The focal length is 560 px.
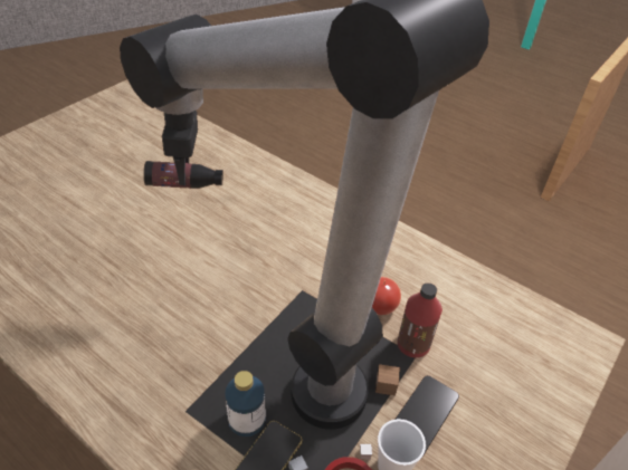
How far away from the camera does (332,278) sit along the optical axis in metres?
0.783

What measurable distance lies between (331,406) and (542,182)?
194.8 centimetres

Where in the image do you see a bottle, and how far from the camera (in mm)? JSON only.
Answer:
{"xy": [245, 404], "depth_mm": 941}

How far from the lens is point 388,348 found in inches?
45.51

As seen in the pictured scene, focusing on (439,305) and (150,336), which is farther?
(150,336)

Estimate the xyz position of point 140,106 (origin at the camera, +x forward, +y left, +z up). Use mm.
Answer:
(1770, 546, 404)

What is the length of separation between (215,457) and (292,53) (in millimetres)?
705

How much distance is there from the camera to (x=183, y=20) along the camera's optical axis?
85.4cm

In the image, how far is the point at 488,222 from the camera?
93.37 inches

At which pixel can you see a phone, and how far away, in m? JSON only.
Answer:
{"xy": [429, 408], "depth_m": 1.055}

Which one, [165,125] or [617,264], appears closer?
[165,125]

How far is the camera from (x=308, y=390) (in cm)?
103.9

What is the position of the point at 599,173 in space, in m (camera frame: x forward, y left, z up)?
(2.653, -1.346, 0.290)

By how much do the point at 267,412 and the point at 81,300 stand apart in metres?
0.485

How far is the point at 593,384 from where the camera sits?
1.116m

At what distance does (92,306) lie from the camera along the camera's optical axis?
1.202m

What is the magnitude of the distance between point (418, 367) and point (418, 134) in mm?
657

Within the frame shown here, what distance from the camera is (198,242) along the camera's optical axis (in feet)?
4.434

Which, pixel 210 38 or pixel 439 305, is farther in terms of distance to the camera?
pixel 439 305
